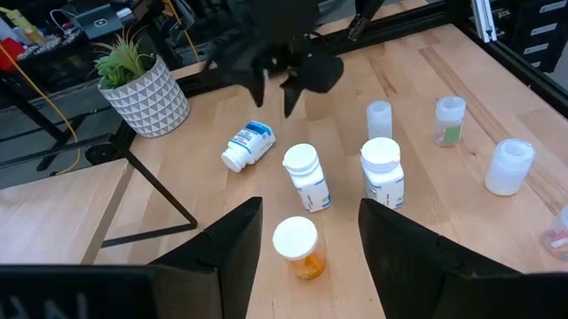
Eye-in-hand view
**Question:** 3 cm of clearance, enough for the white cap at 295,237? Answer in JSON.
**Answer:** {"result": false}

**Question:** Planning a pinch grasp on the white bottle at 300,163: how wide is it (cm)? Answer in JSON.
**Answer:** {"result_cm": 3.6}

